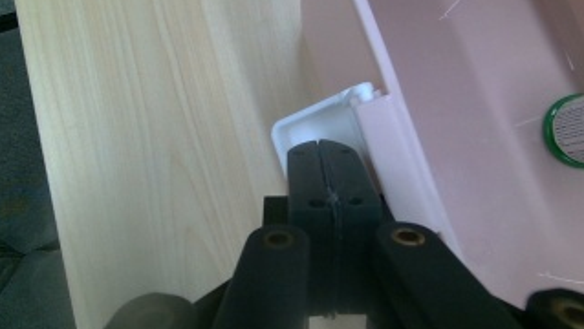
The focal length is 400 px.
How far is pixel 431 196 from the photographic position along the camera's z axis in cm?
7.9

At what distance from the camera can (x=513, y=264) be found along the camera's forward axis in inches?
8.17

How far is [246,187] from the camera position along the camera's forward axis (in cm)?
21.5

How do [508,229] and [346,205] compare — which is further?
[508,229]

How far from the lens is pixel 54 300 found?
302mm

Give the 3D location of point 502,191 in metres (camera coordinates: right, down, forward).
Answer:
(0.110, 0.014, 0.211)

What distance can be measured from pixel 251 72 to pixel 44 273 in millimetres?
247

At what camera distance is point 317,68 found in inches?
8.47

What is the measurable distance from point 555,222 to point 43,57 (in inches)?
11.67

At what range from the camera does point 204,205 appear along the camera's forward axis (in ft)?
0.706

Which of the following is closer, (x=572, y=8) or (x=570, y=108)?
(x=570, y=108)

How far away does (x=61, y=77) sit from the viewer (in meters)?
0.224

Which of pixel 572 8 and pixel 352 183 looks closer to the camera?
pixel 352 183

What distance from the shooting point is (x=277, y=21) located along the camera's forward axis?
0.734ft

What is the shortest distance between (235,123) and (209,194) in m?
0.041

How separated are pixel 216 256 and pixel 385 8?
165 millimetres

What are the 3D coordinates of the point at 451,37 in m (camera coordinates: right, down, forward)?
(0.087, -0.070, 0.218)

